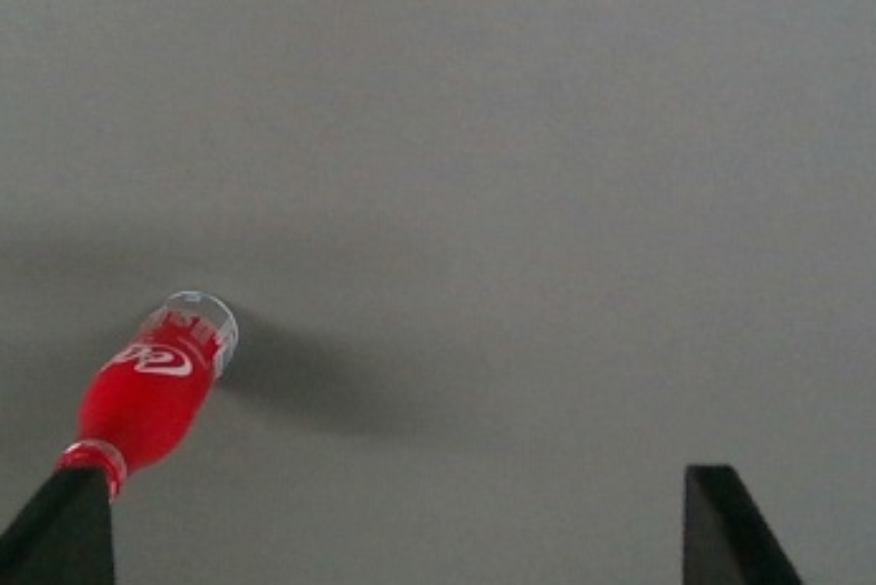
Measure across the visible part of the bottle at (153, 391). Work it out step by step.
Real size: about 5.1 cm
Opposite edges: (105, 365), (196, 415)
Size in the image = sqrt((196 - 105)^2 + (415 - 365)^2) = 104 px
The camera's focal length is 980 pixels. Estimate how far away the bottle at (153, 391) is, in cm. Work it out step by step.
Distance = focal length * real size / size in the image = 980 * 5.1 / 104 = 48.1 cm
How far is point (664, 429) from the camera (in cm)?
60.3
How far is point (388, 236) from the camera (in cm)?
57.9
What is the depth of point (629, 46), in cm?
56.1
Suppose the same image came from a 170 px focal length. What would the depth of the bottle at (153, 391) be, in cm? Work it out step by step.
Distance = focal length * real size / size in the image = 170 * 5.1 / 104 = 8.3 cm
